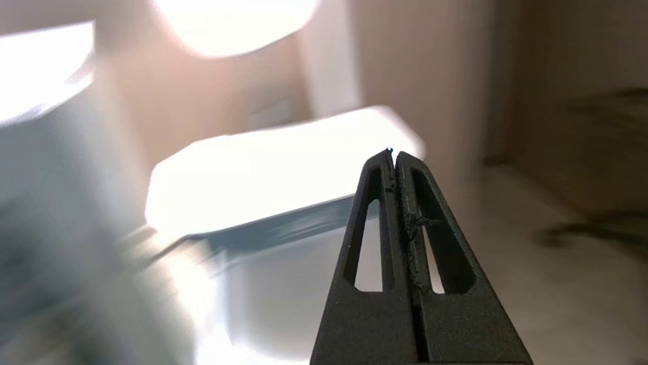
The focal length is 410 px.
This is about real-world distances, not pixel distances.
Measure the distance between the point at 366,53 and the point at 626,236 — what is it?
1.765 metres

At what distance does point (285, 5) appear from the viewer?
593 mm

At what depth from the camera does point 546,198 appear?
2266 millimetres

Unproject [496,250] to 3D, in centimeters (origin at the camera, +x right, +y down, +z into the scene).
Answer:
(84.4, 33.5, 198.4)

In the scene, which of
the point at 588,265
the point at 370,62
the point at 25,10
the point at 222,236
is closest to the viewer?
the point at 222,236

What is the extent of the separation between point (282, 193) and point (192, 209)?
0.111m

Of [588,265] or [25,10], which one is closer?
[25,10]

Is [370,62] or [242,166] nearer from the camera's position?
[242,166]

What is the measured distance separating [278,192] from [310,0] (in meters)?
0.276

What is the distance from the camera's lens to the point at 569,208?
2.174 metres

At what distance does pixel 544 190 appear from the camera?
7.619ft

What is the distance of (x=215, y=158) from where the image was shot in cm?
63.2

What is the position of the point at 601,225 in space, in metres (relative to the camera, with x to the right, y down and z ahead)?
(1.408, 0.220, 2.004)

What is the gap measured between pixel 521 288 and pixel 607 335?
0.360m

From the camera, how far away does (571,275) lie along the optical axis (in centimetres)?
179.8

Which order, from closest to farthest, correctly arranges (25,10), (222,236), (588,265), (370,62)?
1. (222,236)
2. (25,10)
3. (370,62)
4. (588,265)

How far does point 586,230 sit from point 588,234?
2.8cm

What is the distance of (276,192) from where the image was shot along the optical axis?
0.541 metres

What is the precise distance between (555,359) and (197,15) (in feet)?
5.322

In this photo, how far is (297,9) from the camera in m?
0.597

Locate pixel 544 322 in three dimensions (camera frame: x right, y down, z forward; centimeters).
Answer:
(89.4, 56.7, 161.8)

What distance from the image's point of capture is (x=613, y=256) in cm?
186.3

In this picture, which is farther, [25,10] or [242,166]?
[25,10]
